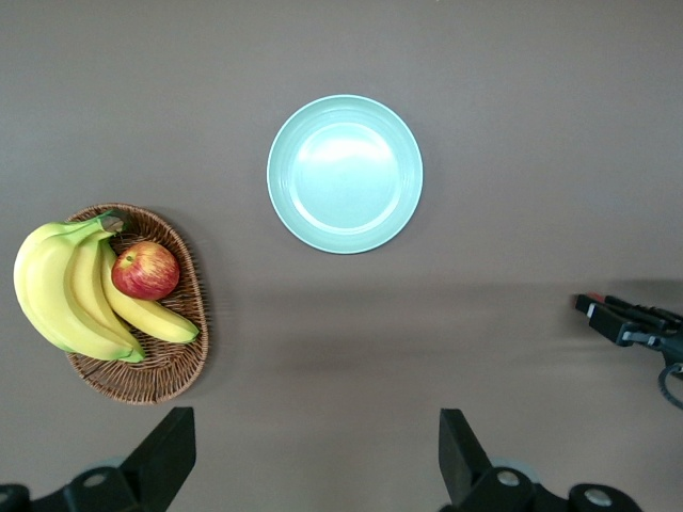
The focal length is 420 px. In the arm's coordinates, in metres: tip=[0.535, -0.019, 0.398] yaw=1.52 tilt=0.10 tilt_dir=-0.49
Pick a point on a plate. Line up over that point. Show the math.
Plate: at (345, 160)
Going straight down, the gripper lands at: (349, 254)
Error right in the image ≈ -0.005 m
Error up in the image ≈ 0.121 m
Image right, in the arm's axes = (cos(yaw), sin(yaw)) = (cos(1.52), sin(1.52)) = (0.051, 0.999)
Image up, in the arm's axes = (-sin(yaw), cos(yaw)) = (-0.999, 0.051)
Move = error right × image right + error up × image up = -0.005 × (0.051, 0.999) + 0.121 × (-0.999, 0.051) = (-0.121, 0.001) m
Target = tip + move = (0.535, -0.019) + (-0.121, 0.001) = (0.414, -0.018) m
Length of the move = √((-0.121)² + 0.001²) = 0.121 m
Lined up to begin with (within 0.02 m)? 0.121 ≥ 0.02, so no
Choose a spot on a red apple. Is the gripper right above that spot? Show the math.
Red apple: at (145, 272)
Going straight down, the gripper lands at: (349, 254)
Error right in the image ≈ -0.246 m
Error up in the image ≈ -0.008 m
Image right, in the arm's axes = (cos(yaw), sin(yaw)) = (cos(1.52), sin(1.52)) = (0.051, 0.999)
Image up, in the arm's axes = (-sin(yaw), cos(yaw)) = (-0.999, 0.051)
Move = error right × image right + error up × image up = -0.246 × (0.051, 0.999) + (-0.008) × (-0.999, 0.051) = (-0.005, -0.246) m
Target = tip + move = (0.535, -0.019) + (-0.005, -0.246) = (0.530, -0.265) m
Length of the move = √((-0.005)² + (-0.246)²) = 0.246 m
Lined up (within 0.02 m)? 0.246 ≥ 0.02, so no
